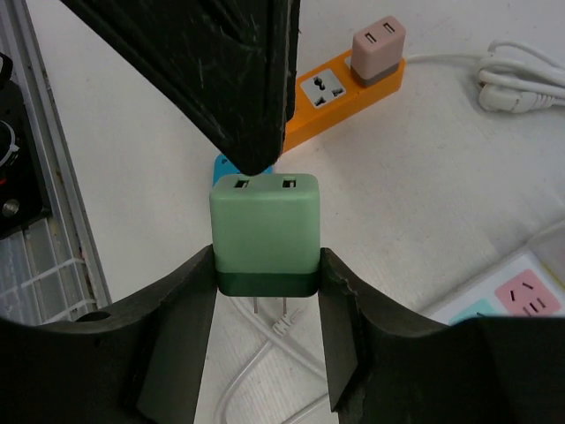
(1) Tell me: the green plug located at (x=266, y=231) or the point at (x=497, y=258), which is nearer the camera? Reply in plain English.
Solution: Closer: the green plug located at (x=266, y=231)
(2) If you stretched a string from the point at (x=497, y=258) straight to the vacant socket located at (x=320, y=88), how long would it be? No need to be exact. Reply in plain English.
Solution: Estimated: 22cm.
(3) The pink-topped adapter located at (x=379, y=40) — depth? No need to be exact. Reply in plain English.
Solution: It's 28cm away.
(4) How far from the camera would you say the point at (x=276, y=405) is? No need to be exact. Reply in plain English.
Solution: Its depth is about 29cm.
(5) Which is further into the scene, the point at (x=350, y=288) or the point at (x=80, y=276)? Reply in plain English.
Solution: The point at (x=80, y=276), by depth.
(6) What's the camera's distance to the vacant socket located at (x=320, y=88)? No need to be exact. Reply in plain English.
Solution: Roughly 33cm from the viewpoint.
